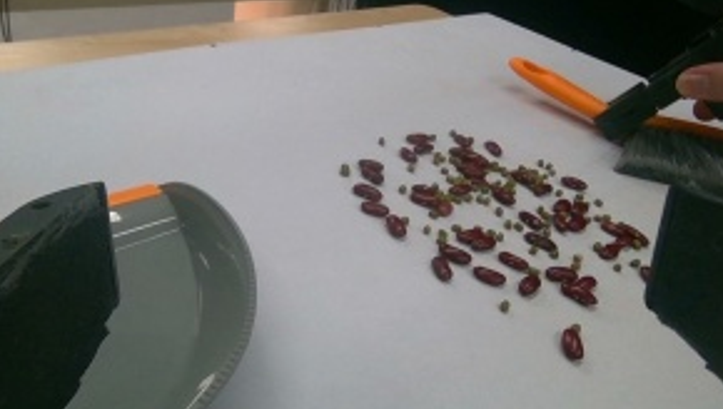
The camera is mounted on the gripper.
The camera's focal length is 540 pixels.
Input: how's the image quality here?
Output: It's a bit soft and grainy with dim, cool lighting, but the main objects are still readable.
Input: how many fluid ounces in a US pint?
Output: 16 fl oz
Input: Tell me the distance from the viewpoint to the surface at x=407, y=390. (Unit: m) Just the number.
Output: 0.206
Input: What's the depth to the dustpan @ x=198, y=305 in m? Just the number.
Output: 0.214
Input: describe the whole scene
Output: Dark red beans and small green ones are scattered over a pale tabletop. A grey dustpan with an orange part is on the left, and an orange-handled brush is at the upper right with a hand's fingers visible near it. Dark gripper parts show at the left and right edges.
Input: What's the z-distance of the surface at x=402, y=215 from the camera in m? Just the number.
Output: 0.299
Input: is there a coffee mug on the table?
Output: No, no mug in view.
